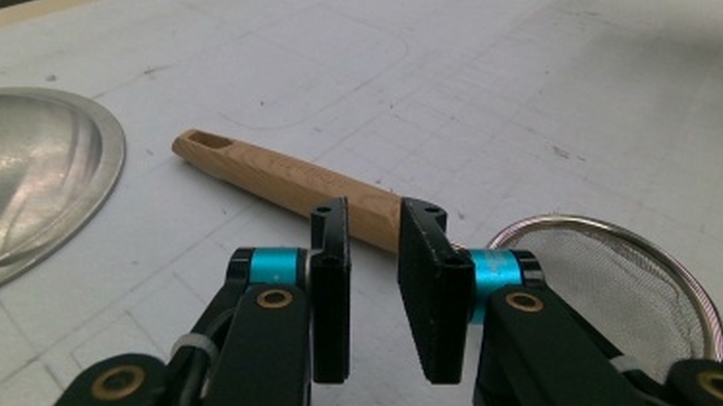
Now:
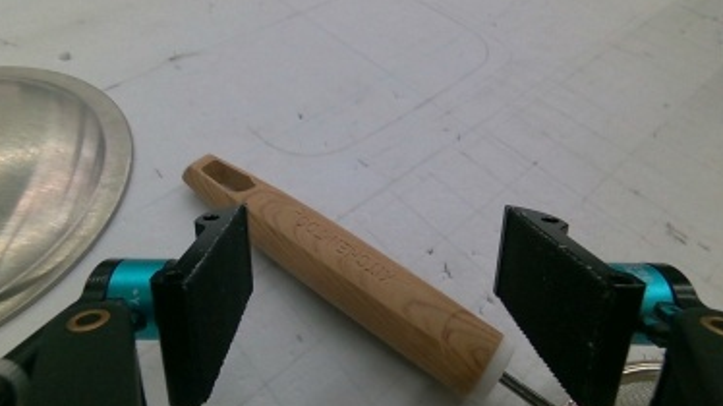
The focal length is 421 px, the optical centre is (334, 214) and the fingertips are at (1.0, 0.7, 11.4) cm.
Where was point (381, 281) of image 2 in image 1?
[341, 187]
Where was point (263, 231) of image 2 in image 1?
[244, 170]
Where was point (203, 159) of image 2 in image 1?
[188, 132]
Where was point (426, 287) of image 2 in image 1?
[375, 188]
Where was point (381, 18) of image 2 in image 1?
[319, 31]
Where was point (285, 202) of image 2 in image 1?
[259, 150]
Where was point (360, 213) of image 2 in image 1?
[320, 162]
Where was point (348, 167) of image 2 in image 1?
[306, 133]
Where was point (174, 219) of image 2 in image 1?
[169, 180]
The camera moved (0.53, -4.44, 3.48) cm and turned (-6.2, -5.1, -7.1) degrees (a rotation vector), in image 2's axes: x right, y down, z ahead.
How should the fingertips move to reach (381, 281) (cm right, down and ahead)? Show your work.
Same point in image 1: (341, 187)
Lens distortion: small
With the camera's turn undone = (341, 187) rotated by (6.2, 5.1, 7.1) degrees = (385, 144)
Shift in y = 144 - 281 = -137 px
Pixels from centre = 144 - 214 = -70 px
Depth = (focal length * move down - pixels from centre * move ahead) / shift = (421 * (-4.44) - (-70) * 3.48) / (-137) = (-1869.24 - (-243.6)) / (-137) = -1625.64 / (-137) = 11.9 cm
Right of the camera = (x - centre x) * depth / focal length = (381 - 334) * 11.9 / 421 = 1.3 cm
Down from the camera = (y - centre y) * depth / focal length = (281 - 214) * 11.9 / 421 = 1.9 cm
From the fingertips = (right, down, depth) - fingertips = (1.3, 1.9, 11.9) - (1.0, 0.7, 11.4) = (0.3, 1.2, 0.5) cm
Between the fingers? maybe
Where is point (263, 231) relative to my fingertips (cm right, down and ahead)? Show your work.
Same point in image 1: (244, 170)
Lens distortion: small
With the camera's turn undone = (244, 170) rotated by (6.2, 5.1, 7.1) degrees = (290, 116)
Shift in y = 116 - 231 = -115 px
Pixels from centre = 116 - 214 = -98 px
Depth = (focal length * move down - pixels from centre * move ahead) / shift = (421 * (-4.44) - (-98) * 3.48) / (-115) = (-1869.24 - (-341.04)) / (-115) = -1528.2 / (-115) = 13.3 cm
Right of the camera = (x - centre x) * depth / focal length = (263 - 334) * 13.3 / 421 = -2.2 cm
Down from the camera = (y - centre y) * depth / focal length = (231 - 214) * 13.3 / 421 = 0.5 cm
From the fingertips = (right, down, depth) - fingertips = (-2.2, 0.5, 13.3) - (1.0, 0.7, 11.4) = (-3.2, -0.2, 1.9) cm
Between the fingers? no
